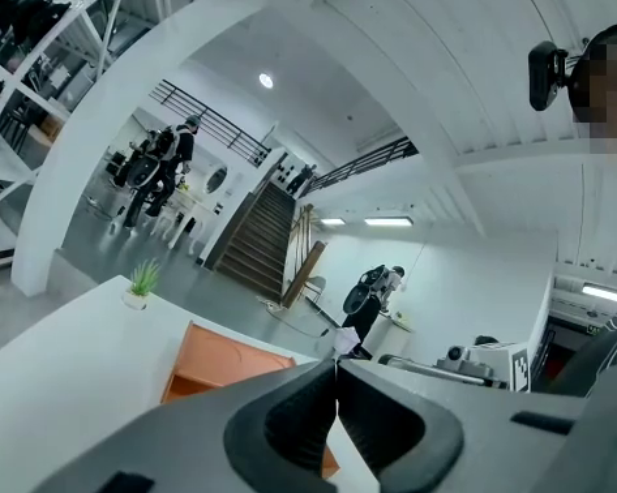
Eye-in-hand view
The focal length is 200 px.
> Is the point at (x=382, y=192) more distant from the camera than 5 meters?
no
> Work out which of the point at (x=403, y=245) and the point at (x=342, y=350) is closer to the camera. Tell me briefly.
The point at (x=342, y=350) is the nearer one.
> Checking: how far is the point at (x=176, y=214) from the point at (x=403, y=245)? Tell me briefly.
Somewhere around 3.75 meters.
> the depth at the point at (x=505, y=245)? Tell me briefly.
About 1.80 meters.
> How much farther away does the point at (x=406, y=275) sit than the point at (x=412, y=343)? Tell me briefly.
Looks like 0.72 meters.
